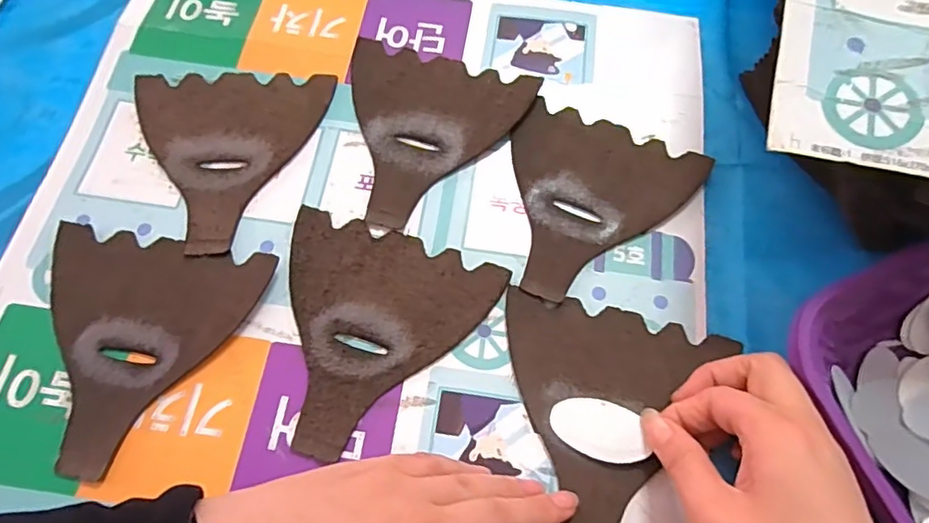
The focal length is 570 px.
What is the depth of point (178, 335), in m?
0.29
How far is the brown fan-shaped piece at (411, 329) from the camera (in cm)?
29.9
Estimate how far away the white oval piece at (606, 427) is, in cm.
28.2
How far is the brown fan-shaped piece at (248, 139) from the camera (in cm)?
33.7
